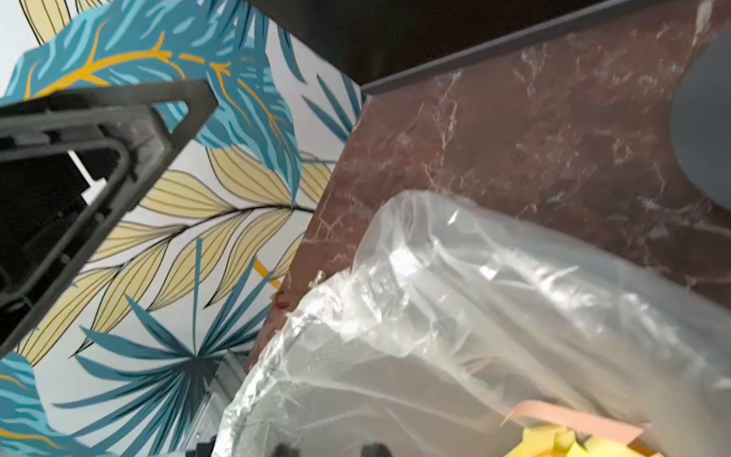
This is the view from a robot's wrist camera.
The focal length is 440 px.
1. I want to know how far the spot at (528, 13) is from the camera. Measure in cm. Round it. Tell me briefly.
From where the picture was taken, the spot at (528, 13) is about 29cm away.
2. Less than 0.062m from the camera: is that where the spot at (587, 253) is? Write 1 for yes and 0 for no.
0
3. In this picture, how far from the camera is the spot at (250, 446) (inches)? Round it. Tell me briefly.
The estimated depth of the spot at (250, 446) from the camera is 8in.
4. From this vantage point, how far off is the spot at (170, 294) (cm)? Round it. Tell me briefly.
The spot at (170, 294) has a depth from the camera of 69cm.
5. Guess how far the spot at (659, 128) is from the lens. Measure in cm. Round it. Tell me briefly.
The spot at (659, 128) lies at roughly 41cm from the camera.
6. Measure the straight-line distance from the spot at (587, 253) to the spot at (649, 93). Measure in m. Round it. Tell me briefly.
The spot at (649, 93) lies at a distance from the spot at (587, 253) of about 0.38m.
